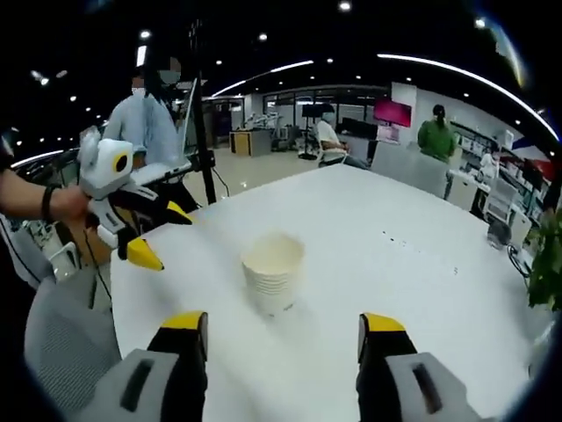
* **lens-to-spot at (350, 107) distance (metres):** 3.88
* **depth reading for the spot at (372, 135) (metres):** 3.23
* **the spot at (262, 98) depth value (metres):** 4.87
